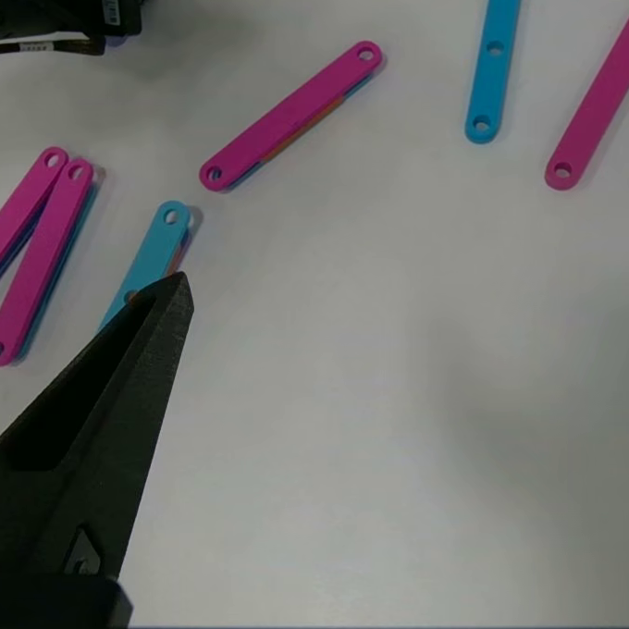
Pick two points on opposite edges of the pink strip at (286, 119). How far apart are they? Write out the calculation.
True span ≈ 13.0 cm
Endpoints: (203, 184), (379, 48)
Span in pixels = sqrt((379 - 203)^2 + (184 - 48)^2) = 222 px
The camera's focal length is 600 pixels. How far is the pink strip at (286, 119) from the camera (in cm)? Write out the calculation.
Depth = focal length * true span / span in pixels = 600 * 13.0 / 222 = 35.1 cm
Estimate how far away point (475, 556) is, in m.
0.270
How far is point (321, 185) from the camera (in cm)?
34.1
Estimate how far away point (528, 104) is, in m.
0.336
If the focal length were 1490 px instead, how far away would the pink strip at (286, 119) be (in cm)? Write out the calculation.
Depth = focal length * true span / span in pixels = 1490 * 13.0 / 222 = 87.3 cm
